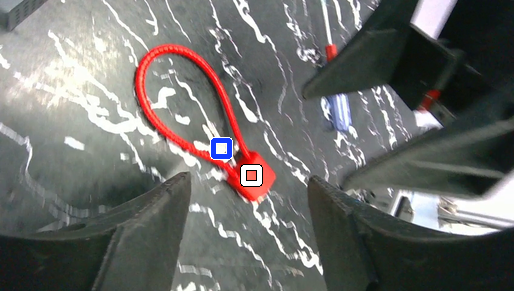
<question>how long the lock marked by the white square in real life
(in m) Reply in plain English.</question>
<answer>Approximately 0.13 m.</answer>
